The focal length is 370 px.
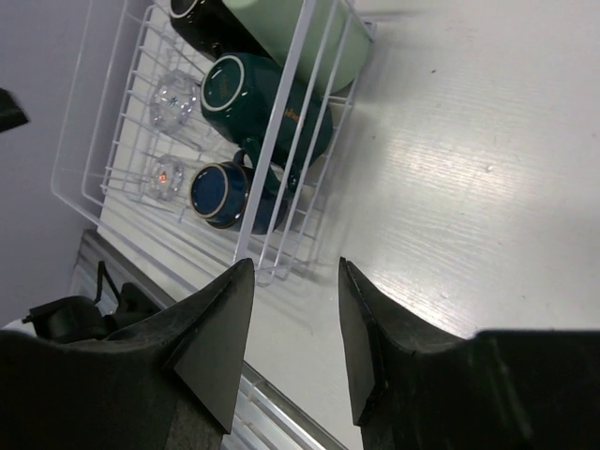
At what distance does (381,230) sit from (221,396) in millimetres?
260

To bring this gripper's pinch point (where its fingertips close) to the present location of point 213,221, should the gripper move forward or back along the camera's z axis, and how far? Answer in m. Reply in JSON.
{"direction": "forward", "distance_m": 0.181}

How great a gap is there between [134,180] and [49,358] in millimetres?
633

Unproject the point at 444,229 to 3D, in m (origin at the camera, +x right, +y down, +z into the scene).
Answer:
(0.114, 0.005, 0.305)

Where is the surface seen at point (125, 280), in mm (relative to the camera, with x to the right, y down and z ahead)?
(-299, 95, 600)

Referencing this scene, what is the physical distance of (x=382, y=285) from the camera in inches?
13.15

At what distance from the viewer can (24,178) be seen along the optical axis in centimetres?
60.1

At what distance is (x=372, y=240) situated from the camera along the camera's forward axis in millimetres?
344

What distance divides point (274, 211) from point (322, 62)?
0.448 feet

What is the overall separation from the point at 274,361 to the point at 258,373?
3.0cm

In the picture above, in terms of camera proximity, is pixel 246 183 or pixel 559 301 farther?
pixel 246 183

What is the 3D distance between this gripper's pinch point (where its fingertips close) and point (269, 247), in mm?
273

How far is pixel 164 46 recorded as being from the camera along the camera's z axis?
0.588 metres

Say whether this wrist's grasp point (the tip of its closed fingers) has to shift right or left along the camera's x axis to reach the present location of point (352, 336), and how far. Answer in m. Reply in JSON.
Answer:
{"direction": "right", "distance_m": 0.018}

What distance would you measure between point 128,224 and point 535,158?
58.4 cm

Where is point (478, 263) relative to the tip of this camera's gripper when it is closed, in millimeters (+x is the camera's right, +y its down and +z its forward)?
(139, 14, 137)

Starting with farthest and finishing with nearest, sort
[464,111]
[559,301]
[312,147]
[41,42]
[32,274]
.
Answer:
[32,274] > [41,42] > [312,147] > [464,111] > [559,301]

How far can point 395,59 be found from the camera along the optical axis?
345 mm

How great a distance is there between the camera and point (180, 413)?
2.73 inches

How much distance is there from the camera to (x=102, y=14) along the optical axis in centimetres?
60.6

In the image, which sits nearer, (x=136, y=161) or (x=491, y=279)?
(x=491, y=279)

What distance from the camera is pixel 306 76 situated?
320 millimetres

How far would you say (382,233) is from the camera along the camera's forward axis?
13.32 inches

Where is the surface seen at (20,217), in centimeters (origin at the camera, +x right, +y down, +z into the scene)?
(-48.6, -0.8, 61.5)

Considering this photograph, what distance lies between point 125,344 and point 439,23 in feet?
1.169

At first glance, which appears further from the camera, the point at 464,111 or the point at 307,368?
the point at 307,368

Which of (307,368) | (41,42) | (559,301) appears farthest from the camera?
(41,42)
